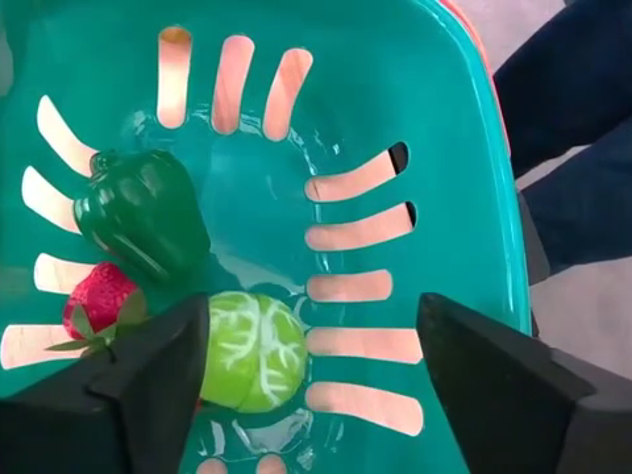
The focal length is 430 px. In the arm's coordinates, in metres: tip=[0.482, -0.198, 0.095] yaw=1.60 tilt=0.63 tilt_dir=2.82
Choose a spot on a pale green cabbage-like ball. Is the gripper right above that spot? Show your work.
Pale green cabbage-like ball: pixel (256, 369)
Where the gripper would land: (279, 324)
Gap right in the picture ≈ -0.008 m
Gap up in the picture ≈ -0.016 m
Picture right, in the arm's axes = (cos(yaw), sin(yaw)) = (cos(1.60), sin(1.60)) = (-0.029, 1.000)
Picture up, in the arm's axes = (-sin(yaw), cos(yaw)) = (-1.000, -0.029)
Move = gap right * picture right + gap up * picture up = -0.008 * (-0.029, 1.000) + (-0.016) * (-1.000, -0.029) = (0.016, -0.008) m
New position = tip + move = (0.482, -0.198) + (0.016, -0.008) = (0.498, -0.206) m
Distance to move = sqrt(0.016^2 + (-0.008)^2) = 0.018 m
Lined up (within 0.02 m)? 0.018 < 0.02, so yes
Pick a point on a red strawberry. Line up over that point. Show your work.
Red strawberry: pixel (103, 290)
Where the gripper would land: (279, 324)
Gap right in the picture ≈ -0.066 m
Gap up in the picture ≈ 0.014 m
Picture right, in the arm's axes = (cos(yaw), sin(yaw)) = (cos(1.60), sin(1.60)) = (-0.029, 1.000)
Picture up, in the arm's axes = (-sin(yaw), cos(yaw)) = (-1.000, -0.029)
Move = gap right * picture right + gap up * picture up = -0.066 * (-0.029, 1.000) + 0.014 * (-1.000, -0.029) = (-0.012, -0.066) m
New position = tip + move = (0.482, -0.198) + (-0.012, -0.066) = (0.470, -0.264) m
Distance to move = sqrt((-0.012)^2 + (-0.066)^2) = 0.067 m
Lined up before the move (within 0.02 m)? 0.067 >= 0.02, so no
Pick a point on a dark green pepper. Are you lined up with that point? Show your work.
Dark green pepper: pixel (138, 216)
Where the gripper would land: (279, 324)
Gap right in the picture ≈ -0.053 m
Gap up in the picture ≈ 0.042 m
Picture right, in the arm's axes = (cos(yaw), sin(yaw)) = (cos(1.60), sin(1.60)) = (-0.029, 1.000)
Picture up, in the arm's axes = (-sin(yaw), cos(yaw)) = (-1.000, -0.029)
Move = gap right * picture right + gap up * picture up = -0.053 * (-0.029, 1.000) + 0.042 * (-1.000, -0.029) = (-0.040, -0.054) m
New position = tip + move = (0.482, -0.198) + (-0.040, -0.054) = (0.442, -0.252) m
Distance to move = sqrt((-0.040)^2 + (-0.054)^2) = 0.067 m
Lined up (within 0.02 m)? 0.067 >= 0.02, so no
